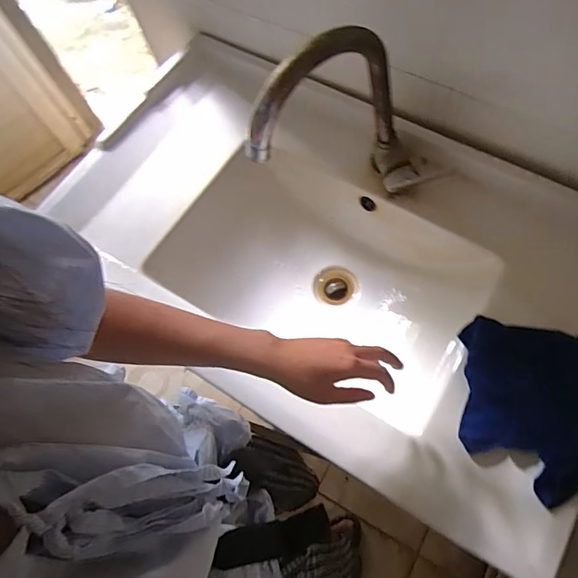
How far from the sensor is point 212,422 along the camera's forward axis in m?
0.468

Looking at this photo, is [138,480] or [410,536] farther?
[410,536]

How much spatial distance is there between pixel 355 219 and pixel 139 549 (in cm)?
58.8

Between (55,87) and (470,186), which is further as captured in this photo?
(55,87)

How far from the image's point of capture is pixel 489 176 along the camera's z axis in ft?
2.064

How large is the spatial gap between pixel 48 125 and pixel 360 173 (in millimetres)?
1314

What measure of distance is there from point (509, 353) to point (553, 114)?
0.299 meters

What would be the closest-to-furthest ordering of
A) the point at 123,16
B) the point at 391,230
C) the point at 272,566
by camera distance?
the point at 272,566 → the point at 391,230 → the point at 123,16

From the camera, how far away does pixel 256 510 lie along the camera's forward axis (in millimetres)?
442

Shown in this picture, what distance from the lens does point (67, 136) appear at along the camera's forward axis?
5.468 feet

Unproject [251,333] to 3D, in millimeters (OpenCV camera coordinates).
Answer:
(-32, 42, 449)

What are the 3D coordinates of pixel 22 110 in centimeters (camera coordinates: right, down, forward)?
(-80.9, -55.1, 154.6)

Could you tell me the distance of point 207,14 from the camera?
757 mm

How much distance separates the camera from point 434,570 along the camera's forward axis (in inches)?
44.41

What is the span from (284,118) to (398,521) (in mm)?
1049

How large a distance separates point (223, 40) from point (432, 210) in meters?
0.444

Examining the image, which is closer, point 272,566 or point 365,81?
point 272,566

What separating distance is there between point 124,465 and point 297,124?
0.596m

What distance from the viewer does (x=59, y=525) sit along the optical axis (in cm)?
21.9

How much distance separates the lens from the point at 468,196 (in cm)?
63.9

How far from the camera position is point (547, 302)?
1.844ft

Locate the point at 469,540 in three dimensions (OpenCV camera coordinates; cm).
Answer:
(19.1, 26.4, 47.3)

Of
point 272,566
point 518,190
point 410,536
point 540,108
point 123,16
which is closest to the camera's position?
point 272,566
